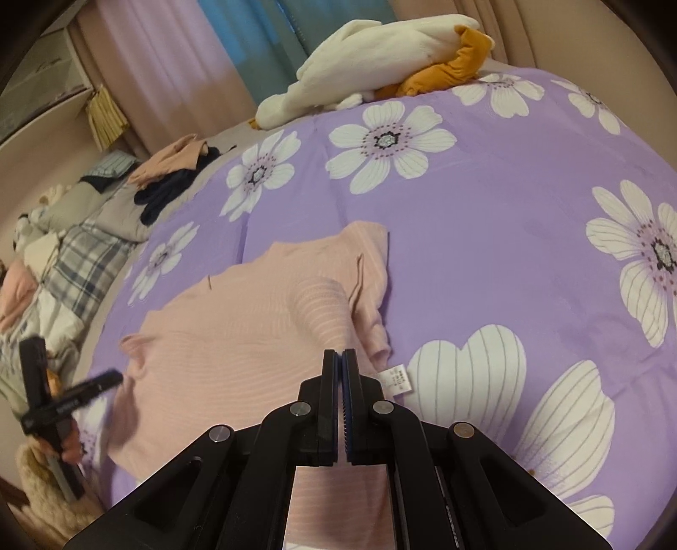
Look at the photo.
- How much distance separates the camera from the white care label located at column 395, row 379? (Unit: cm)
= 16.6
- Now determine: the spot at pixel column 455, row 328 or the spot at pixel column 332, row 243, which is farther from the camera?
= spot at pixel column 332, row 243
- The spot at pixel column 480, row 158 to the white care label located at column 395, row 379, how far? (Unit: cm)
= 32.2
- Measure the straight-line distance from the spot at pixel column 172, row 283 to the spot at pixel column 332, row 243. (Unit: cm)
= 33.9
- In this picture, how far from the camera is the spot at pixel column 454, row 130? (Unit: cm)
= 34.6
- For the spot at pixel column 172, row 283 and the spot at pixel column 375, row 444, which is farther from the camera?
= spot at pixel column 172, row 283
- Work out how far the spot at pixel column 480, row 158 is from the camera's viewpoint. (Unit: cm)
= 29.4
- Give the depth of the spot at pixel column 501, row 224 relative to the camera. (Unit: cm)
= 21.7
